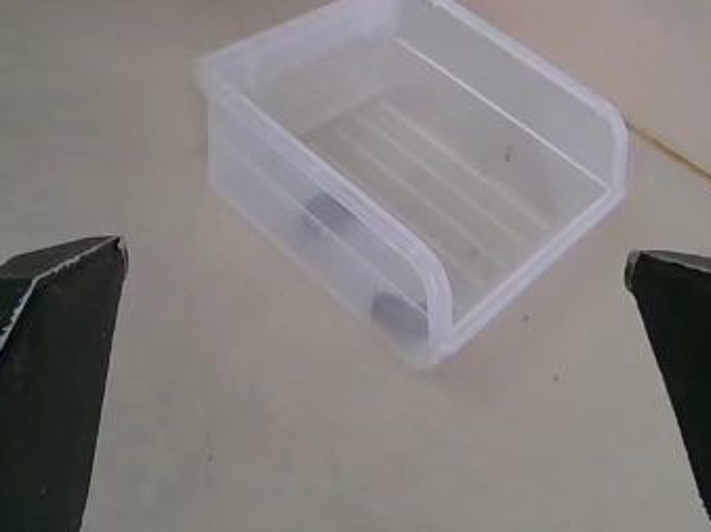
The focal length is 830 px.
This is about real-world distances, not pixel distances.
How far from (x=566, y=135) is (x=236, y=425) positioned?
155mm

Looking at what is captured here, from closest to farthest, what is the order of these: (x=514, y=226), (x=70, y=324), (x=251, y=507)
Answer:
(x=70, y=324) < (x=251, y=507) < (x=514, y=226)

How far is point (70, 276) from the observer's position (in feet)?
0.272

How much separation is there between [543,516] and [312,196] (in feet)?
0.347

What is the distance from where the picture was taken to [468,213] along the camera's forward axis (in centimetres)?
28.4

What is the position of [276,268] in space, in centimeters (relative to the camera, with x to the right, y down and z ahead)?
(-2.4, 0.0, 25.7)

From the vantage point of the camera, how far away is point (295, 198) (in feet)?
0.809

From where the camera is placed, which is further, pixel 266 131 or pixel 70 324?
pixel 266 131

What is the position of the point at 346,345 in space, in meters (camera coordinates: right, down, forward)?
(-0.003, 0.023, 0.244)

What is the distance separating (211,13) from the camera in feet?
1.099

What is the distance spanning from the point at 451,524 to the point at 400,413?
0.107 ft

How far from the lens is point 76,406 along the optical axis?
0.085 m

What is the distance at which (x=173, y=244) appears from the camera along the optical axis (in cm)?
25.2

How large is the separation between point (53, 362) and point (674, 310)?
68 millimetres

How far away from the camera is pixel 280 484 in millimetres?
212

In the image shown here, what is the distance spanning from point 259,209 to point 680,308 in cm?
17.9

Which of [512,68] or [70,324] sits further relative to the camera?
[512,68]

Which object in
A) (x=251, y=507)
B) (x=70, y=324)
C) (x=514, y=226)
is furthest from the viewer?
(x=514, y=226)

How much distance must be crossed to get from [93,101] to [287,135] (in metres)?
0.091

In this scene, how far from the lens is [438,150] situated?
301 mm

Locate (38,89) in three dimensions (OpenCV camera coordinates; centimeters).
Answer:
(-11.0, -6.2, 27.9)

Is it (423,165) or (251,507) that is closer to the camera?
(251,507)

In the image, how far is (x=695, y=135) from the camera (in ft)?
1.185
